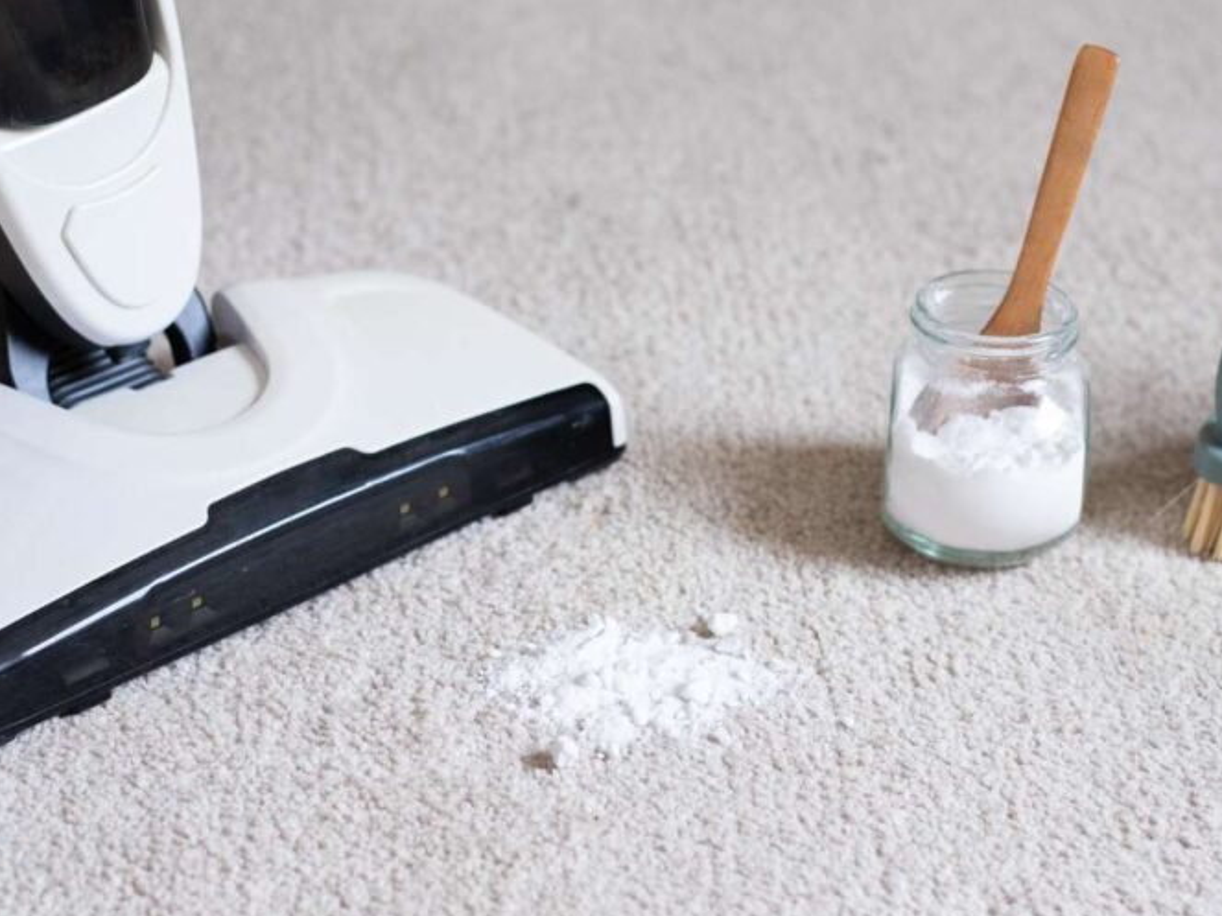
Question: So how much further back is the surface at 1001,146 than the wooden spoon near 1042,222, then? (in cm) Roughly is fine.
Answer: 31

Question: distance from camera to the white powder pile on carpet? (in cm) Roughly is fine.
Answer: 87

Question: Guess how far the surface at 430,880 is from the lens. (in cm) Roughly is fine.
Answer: 80

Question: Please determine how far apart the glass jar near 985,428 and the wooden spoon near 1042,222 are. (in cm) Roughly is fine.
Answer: 6

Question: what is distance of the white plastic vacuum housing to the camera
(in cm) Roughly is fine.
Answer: 86

